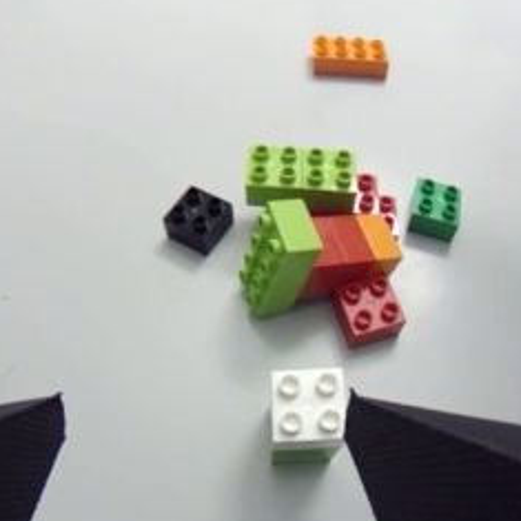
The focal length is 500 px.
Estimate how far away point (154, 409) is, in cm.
26.6
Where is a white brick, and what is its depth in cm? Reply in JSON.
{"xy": [307, 409], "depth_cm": 20.0}
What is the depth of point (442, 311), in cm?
27.3
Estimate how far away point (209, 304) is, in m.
0.294
